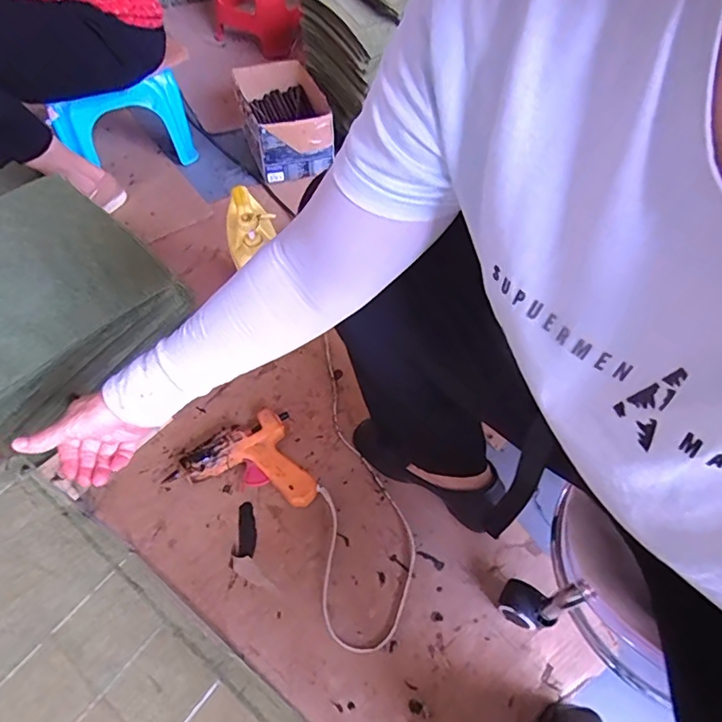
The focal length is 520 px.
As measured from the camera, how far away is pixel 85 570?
1.394 ft

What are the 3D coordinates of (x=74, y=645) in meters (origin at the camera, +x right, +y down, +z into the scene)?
(-0.213, 0.212, 0.383)

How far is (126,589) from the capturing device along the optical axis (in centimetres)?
42.0

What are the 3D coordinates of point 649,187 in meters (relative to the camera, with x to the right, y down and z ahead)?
(0.119, -0.072, 0.213)

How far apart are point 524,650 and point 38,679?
0.520 meters

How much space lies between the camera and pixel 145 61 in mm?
1052

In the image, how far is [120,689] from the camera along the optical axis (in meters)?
0.372

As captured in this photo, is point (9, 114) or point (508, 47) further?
point (9, 114)

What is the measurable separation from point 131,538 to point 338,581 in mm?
295

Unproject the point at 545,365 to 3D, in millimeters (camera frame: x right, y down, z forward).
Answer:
(104, 2, 291)

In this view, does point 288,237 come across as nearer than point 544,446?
Yes

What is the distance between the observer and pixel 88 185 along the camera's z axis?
106.3cm

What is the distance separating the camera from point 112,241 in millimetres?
750

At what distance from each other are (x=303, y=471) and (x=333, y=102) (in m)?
0.841

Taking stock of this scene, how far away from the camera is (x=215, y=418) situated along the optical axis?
2.705ft

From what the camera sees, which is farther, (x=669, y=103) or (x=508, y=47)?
(x=508, y=47)

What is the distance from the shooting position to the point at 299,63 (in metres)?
1.285

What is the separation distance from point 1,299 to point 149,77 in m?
0.660

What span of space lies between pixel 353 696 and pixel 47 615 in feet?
1.203

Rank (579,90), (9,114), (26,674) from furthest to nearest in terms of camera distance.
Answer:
(9,114), (26,674), (579,90)

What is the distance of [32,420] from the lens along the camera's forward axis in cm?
72.9

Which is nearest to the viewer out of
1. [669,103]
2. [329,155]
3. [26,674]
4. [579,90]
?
[669,103]

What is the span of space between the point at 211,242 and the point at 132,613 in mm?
795
